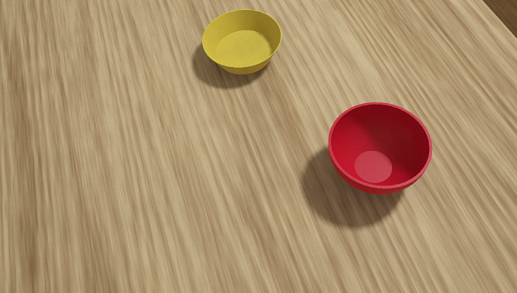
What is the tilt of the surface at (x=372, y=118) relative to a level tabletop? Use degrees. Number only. 66
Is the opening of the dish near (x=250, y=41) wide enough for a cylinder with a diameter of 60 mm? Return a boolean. true
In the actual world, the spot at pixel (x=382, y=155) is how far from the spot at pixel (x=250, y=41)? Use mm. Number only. 217
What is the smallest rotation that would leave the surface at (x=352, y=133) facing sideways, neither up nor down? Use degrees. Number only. 37
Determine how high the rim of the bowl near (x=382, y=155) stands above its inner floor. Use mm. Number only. 45
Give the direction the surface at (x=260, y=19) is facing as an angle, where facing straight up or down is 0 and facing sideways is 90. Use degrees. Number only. 64
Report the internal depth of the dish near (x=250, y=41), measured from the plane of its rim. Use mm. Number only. 23
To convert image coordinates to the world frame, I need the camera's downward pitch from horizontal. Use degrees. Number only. 58
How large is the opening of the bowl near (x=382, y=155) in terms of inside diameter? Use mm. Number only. 90
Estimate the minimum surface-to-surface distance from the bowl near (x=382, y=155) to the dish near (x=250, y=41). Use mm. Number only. 120
